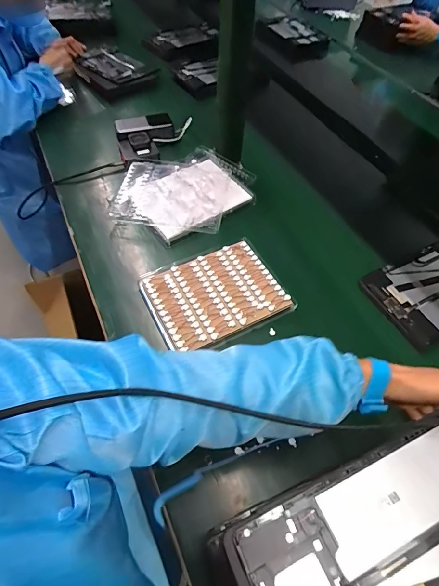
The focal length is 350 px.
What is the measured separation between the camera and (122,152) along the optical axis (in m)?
0.775

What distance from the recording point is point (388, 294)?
23.48 inches

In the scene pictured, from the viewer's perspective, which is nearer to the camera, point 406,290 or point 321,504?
point 321,504

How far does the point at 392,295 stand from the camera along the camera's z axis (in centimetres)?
59.2

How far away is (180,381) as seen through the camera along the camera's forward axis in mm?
314

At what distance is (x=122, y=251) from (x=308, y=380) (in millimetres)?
431

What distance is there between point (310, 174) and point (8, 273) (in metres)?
1.192

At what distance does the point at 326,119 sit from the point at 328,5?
81.0cm

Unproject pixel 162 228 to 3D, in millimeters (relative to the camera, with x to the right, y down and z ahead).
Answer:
(-105, -119, 638)

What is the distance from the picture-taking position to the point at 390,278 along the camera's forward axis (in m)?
0.614

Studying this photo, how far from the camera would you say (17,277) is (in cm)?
135.7

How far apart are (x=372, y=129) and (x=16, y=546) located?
5.645ft

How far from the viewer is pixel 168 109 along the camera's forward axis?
101.9cm

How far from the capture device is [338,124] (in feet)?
3.439

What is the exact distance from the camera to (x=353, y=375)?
0.351m

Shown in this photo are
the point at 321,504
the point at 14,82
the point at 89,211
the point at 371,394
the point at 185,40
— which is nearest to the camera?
the point at 321,504

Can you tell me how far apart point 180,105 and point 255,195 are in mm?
533

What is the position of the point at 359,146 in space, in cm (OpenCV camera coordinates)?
(45.5, -47.3, 112.0)

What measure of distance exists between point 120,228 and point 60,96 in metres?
0.486

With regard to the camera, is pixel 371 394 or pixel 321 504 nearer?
pixel 321 504

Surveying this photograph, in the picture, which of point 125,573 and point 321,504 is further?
point 125,573

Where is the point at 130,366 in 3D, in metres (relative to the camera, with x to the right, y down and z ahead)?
(-0.074, 0.061, 0.289)

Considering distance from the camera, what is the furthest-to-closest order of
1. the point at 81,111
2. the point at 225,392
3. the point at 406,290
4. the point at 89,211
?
1. the point at 81,111
2. the point at 89,211
3. the point at 406,290
4. the point at 225,392
